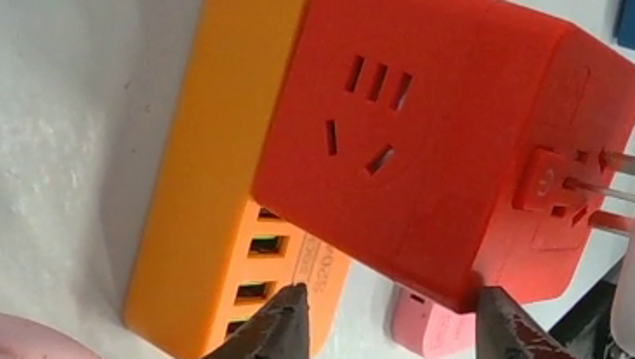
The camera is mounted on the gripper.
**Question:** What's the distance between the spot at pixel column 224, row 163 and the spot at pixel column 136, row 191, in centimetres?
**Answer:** Around 2.7 cm.

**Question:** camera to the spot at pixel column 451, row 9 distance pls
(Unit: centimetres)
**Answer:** Around 14.3 cm.

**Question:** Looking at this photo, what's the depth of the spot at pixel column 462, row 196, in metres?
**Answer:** Around 0.139 m.

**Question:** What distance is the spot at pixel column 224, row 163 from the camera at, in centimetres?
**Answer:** Around 18.0 cm.

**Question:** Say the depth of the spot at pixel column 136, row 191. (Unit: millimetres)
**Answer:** Around 192 mm.

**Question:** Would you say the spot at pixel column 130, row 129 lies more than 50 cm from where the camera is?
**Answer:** No.

